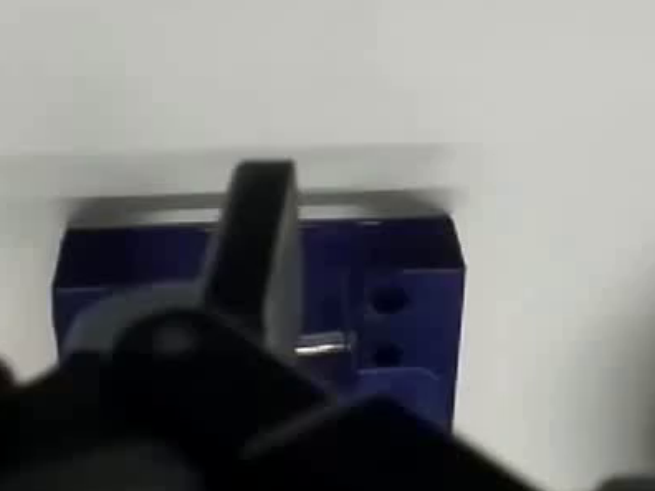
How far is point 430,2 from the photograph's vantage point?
0.336m

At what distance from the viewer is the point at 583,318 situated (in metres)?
0.390

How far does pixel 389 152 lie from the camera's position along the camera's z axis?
0.358 metres

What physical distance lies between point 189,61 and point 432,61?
0.224 feet

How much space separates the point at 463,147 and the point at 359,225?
3.9 centimetres

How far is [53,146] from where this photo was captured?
35.2 cm

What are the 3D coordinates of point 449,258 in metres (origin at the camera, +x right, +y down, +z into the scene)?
(0.036, 0.004, 0.354)

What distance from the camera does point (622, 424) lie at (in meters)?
0.412

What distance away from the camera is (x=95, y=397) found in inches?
4.48

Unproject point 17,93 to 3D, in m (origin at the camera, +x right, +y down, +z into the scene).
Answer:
(-0.085, -0.042, 0.344)

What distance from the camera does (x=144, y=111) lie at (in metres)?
0.348

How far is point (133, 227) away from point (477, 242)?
10.3 centimetres

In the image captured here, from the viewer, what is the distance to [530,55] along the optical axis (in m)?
0.345

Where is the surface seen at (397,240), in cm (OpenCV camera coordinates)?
(2.1, -0.2, 36.2)

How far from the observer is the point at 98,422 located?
10.9cm

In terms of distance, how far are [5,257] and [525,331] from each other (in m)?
0.161
